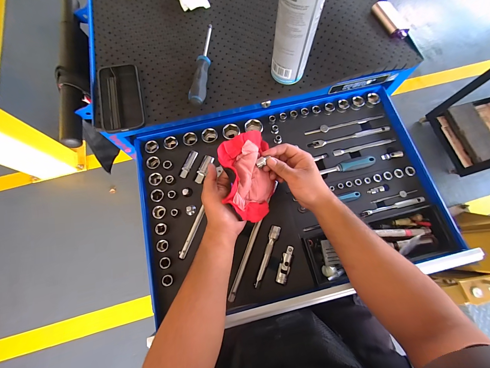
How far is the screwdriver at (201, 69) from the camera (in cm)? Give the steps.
Edge pixels: (208, 24), (195, 105)
Real span across the line of sight: about 16.6 cm
Span in the image = sqrt((208 - 195)^2 + (105 - 24)^2) = 82 px
Focal length: about 220 px
Distance = focal length * real span / span in the image = 220 * 16.6 / 82 = 44.5 cm
